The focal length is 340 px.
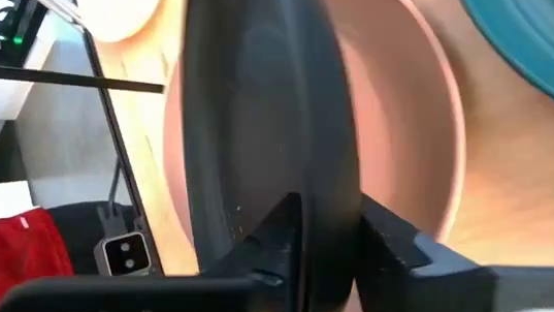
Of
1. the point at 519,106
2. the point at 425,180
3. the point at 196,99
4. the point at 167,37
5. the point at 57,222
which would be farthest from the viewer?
the point at 57,222

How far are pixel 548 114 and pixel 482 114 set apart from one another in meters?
0.02

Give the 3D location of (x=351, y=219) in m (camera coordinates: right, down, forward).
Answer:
(0.018, 0.015, 0.079)

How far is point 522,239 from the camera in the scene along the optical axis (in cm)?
13.3

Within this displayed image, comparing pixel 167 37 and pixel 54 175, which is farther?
pixel 54 175

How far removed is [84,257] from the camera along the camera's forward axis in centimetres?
63.6

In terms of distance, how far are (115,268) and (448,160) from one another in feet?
1.10

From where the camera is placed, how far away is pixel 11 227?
2.058ft

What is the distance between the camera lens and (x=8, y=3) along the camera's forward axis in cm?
57.4

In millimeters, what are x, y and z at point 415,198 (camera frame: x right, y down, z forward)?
(66, 20, 157)

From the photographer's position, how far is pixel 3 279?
1.844ft

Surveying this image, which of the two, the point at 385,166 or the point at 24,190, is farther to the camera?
the point at 24,190

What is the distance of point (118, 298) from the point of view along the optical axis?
0.04 m

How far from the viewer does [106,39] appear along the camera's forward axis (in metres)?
0.42

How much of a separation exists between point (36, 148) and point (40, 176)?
0.23 meters

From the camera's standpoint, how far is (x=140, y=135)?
0.39m

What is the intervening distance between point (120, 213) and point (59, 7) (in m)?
0.30

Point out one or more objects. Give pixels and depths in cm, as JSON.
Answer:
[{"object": "pink plate", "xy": [420, 138], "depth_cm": 15.4}]
